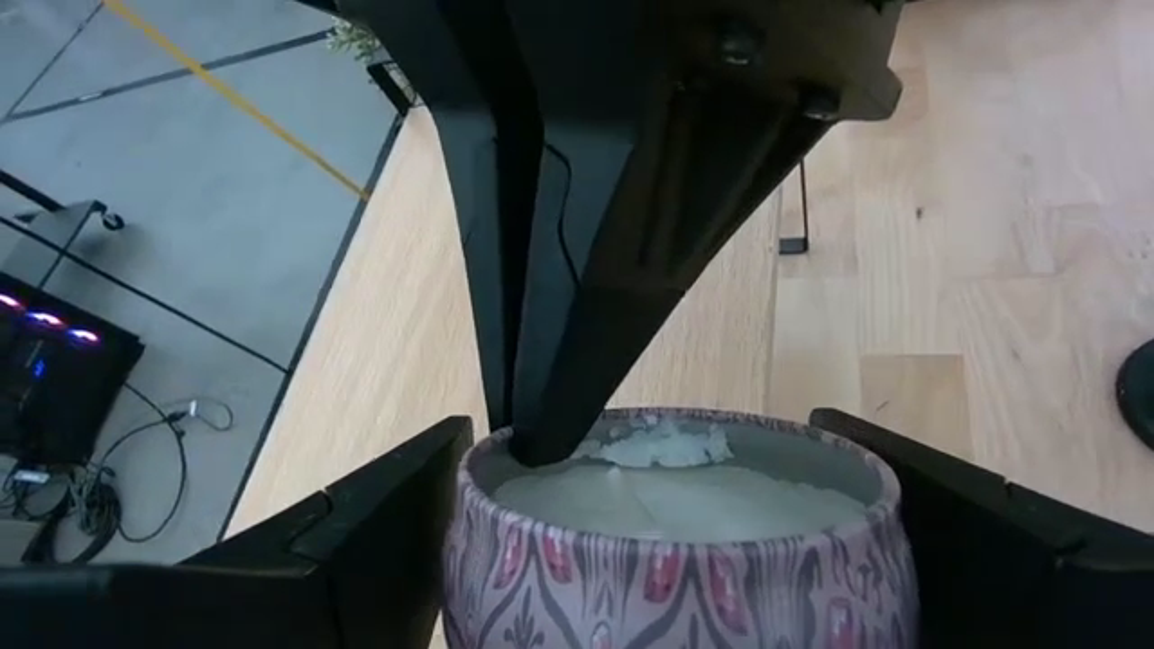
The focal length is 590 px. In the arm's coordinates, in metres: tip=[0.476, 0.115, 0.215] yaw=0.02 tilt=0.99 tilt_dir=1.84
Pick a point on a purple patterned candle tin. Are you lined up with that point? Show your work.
Purple patterned candle tin: at (686, 525)
Going straight down, the gripper lands at: (635, 432)
Gap right in the picture ≈ 0.011 m
Gap up in the picture ≈ -0.022 m
Picture right, in the arm's axes = (cos(yaw), sin(yaw)) = (cos(0.02), sin(0.02)) = (1.000, 0.020)
Picture up, in the arm's axes = (-sin(yaw), cos(yaw)) = (-0.020, 1.000)
Move = gap right × picture right + gap up × picture up = 0.011 × (1.000, 0.020) + (-0.022) × (-0.020, 1.000) = (0.011, -0.022) m
Goal = tip + move = (0.476, 0.115) + (0.011, -0.022) = (0.487, 0.093) m
Length of the move = √(0.011² + (-0.022)²) = 0.025 m
Lined up (within 0.02 m)? 0.025 ≥ 0.02, so no
